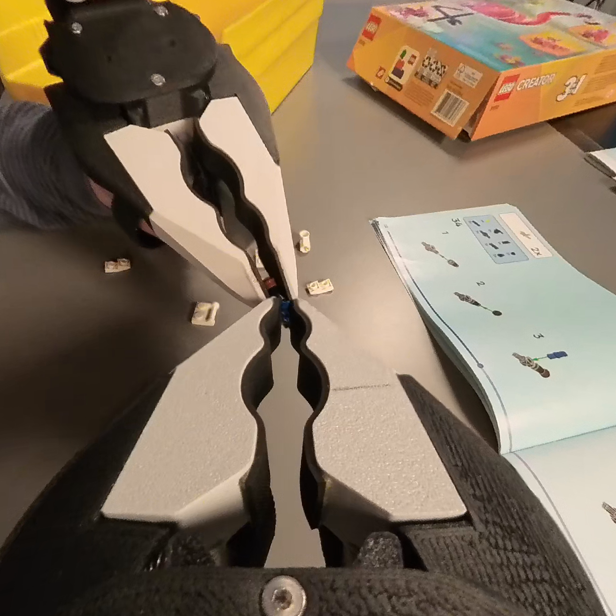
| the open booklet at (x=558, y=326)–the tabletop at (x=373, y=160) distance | 22.1 centimetres. |
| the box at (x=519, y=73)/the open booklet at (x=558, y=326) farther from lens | The box. |
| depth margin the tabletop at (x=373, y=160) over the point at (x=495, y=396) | 17.7 centimetres. |
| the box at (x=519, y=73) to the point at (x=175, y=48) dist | 31.9 centimetres. |
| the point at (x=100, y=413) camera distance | 18.9 centimetres. |
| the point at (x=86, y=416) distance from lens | 18.8 centimetres. |
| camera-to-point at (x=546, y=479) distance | 18.1 centimetres. |
